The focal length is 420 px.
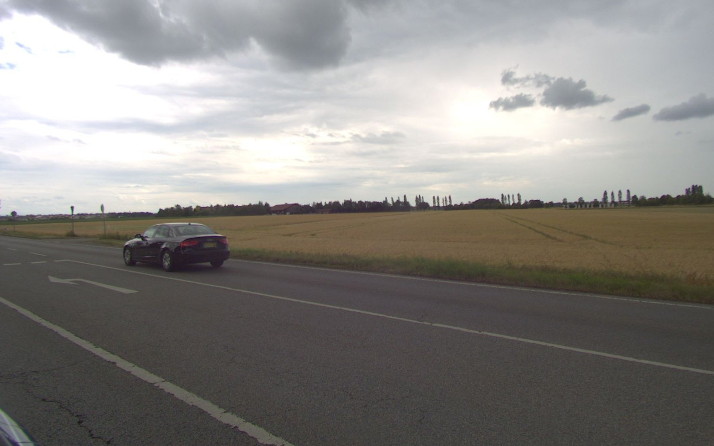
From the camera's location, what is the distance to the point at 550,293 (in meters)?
8.52

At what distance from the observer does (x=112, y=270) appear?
1328cm

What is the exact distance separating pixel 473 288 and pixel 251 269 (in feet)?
22.7

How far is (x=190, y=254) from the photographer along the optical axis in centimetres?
1150

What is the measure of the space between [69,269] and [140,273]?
10.7 feet

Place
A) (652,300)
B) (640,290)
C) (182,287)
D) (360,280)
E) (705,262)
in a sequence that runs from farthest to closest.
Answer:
(705,262) > (360,280) > (182,287) > (640,290) > (652,300)

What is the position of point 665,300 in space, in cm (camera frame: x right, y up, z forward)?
(545, -133, 769)

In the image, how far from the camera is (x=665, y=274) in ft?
35.8

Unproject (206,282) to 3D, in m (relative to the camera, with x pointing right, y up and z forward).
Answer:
(-3.75, -1.43, 10.49)

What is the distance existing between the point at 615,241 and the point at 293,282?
22930 mm

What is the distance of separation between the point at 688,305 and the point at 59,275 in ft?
49.0

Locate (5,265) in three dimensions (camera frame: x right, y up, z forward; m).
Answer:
(-13.14, -1.55, 15.53)

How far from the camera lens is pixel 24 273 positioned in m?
12.9

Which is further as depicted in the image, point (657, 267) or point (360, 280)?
point (657, 267)

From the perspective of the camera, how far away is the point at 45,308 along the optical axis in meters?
7.31

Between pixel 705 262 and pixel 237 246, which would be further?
pixel 705 262

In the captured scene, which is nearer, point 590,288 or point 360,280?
point 590,288

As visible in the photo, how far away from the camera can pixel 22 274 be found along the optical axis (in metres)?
12.5

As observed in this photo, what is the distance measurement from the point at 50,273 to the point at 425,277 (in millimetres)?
11189

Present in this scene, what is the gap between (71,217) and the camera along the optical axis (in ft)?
126

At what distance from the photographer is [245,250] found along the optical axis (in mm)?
11559

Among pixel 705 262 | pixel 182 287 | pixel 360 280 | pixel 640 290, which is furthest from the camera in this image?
pixel 705 262

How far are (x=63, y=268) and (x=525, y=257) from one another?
1606 cm
